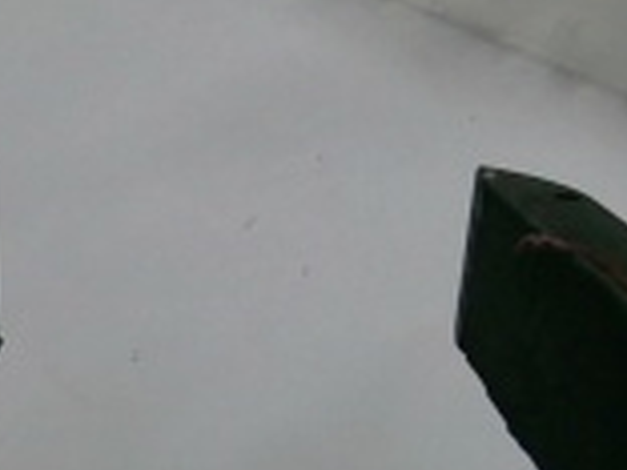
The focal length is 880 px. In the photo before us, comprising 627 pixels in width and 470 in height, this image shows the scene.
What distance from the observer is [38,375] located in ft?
0.652

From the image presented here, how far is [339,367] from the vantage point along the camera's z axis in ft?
0.696

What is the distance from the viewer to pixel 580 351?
87mm

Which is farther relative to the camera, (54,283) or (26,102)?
(26,102)

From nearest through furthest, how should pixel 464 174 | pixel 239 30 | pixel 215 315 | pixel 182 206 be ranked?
pixel 215 315 → pixel 182 206 → pixel 464 174 → pixel 239 30

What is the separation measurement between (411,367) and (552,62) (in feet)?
0.449

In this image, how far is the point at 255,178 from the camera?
0.256 m

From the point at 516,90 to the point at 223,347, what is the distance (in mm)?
145

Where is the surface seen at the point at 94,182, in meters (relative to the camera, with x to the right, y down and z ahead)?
(-0.064, -0.015, 0.247)

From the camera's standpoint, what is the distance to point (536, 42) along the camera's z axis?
302 mm

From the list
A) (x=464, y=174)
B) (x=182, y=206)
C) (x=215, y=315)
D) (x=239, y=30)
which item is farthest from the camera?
(x=239, y=30)

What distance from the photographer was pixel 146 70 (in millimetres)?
289

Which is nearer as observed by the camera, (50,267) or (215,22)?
(50,267)

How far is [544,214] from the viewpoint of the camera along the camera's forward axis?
0.096 m

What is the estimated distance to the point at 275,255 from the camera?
9.28 inches

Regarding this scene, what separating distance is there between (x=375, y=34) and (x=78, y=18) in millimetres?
108

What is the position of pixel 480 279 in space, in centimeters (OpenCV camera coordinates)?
(1.9, 0.5, 10.7)

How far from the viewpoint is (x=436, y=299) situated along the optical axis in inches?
9.09

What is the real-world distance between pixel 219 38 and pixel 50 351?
14.5 centimetres

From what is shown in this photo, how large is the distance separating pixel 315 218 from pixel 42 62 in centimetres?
11.5

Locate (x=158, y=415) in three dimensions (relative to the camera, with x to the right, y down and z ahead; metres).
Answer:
(-0.035, 0.041, 0.196)

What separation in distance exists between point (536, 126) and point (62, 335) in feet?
0.532

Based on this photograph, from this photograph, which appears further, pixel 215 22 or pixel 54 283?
pixel 215 22
